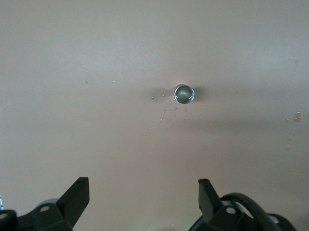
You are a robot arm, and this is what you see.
the jigger at (184, 93) offset left or right of the fingertips	right: 81 millimetres
the jigger at (184, 93) forward separation from the jaw tips along the gripper's pointing direction	314 millimetres
the jigger at (184, 93) height off gripper centerline, wrist view	up: 97 millimetres
